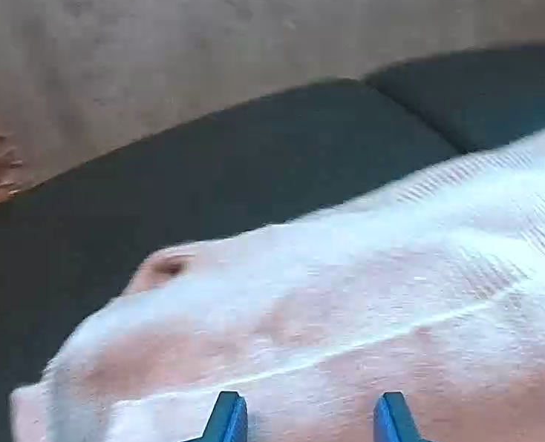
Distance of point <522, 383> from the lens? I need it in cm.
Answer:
11.7 centimeters
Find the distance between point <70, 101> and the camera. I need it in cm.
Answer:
49.4 centimeters
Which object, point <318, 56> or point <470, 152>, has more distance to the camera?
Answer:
Point <318, 56>
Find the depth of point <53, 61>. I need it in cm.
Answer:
45.7 centimeters
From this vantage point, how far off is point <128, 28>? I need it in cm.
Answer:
46.5 centimeters
